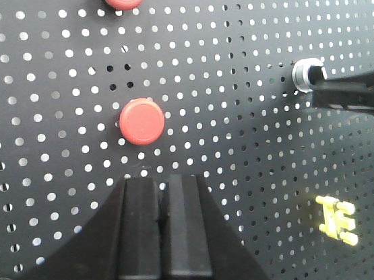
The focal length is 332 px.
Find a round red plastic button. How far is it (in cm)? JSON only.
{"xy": [141, 120], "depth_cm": 27.3}
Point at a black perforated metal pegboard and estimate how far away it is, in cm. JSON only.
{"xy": [235, 27], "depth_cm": 33.6}
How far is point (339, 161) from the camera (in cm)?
40.4
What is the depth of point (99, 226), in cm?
8.1
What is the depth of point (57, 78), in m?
0.265
